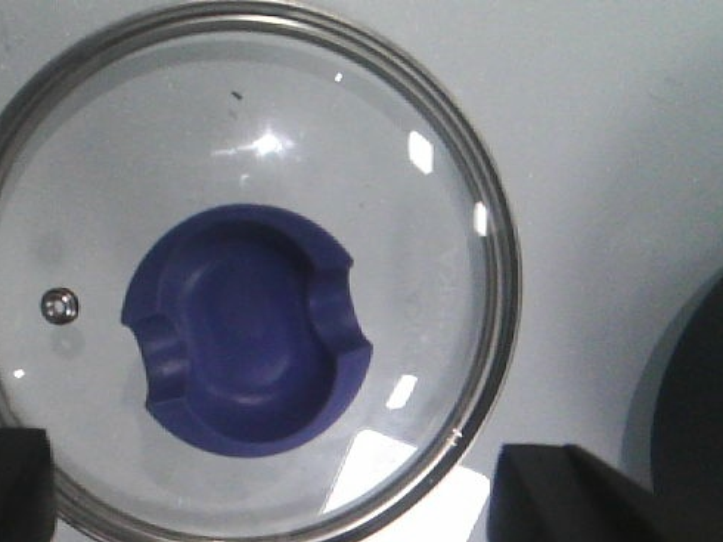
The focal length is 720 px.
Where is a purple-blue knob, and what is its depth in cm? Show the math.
Pixel: (247, 347)
Opposite edges: (213, 208), (282, 451)
Apparent span = √((282 - 213)² + (451 - 208)²) = 253 px
Physical span ≈ 6.2 cm
Depth = focal length × physical span / apparent span = 720 × 6.2 / 253 = 17.6 cm
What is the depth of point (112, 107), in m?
0.22
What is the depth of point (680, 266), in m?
0.24
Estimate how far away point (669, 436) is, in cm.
23.7
